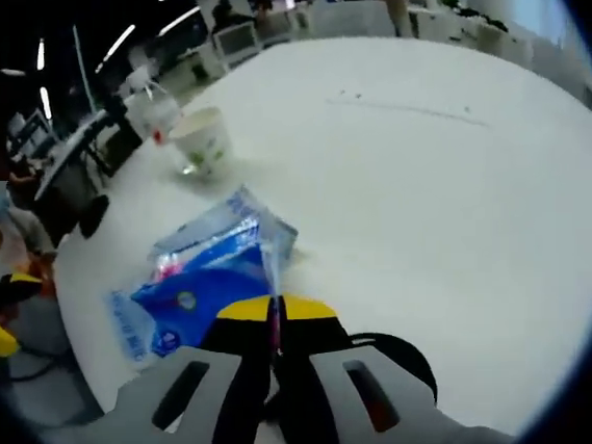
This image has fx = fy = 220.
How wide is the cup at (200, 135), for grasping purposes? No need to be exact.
About 6 cm.

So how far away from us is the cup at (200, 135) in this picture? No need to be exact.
About 23 cm.

